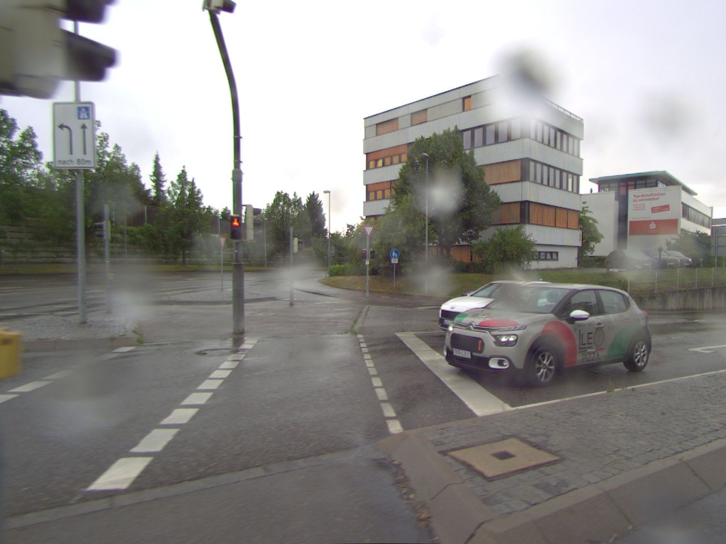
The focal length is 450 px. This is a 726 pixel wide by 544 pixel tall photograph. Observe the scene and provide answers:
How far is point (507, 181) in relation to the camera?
34.8 metres

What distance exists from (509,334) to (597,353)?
1.93 meters

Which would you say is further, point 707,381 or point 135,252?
point 135,252

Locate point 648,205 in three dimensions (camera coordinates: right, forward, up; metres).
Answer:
(37.19, 56.06, 8.32)

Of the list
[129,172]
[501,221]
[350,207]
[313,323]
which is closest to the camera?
[313,323]

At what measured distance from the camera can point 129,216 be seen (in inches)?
2124

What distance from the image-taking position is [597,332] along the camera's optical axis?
22.8 ft

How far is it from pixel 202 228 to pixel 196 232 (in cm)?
117

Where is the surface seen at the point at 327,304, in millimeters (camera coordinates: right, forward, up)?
(-1431, 18382, -1276)

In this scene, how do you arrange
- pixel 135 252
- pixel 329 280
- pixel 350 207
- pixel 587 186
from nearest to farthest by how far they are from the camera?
pixel 350 207 < pixel 329 280 < pixel 135 252 < pixel 587 186

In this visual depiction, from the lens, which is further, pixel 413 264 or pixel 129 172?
pixel 129 172

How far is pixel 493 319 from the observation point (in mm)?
6356

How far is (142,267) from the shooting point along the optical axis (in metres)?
47.8

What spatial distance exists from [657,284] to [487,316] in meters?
25.4

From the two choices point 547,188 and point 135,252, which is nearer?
point 547,188

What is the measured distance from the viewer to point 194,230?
55.1 metres

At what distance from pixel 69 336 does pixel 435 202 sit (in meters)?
24.0

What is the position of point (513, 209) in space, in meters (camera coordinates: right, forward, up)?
(11.91, 34.57, 4.72)

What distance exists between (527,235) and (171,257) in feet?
151

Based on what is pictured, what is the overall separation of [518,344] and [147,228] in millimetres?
56129

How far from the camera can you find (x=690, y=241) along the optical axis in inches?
1981

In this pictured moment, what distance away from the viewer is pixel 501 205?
1393 inches

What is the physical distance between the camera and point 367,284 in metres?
28.7
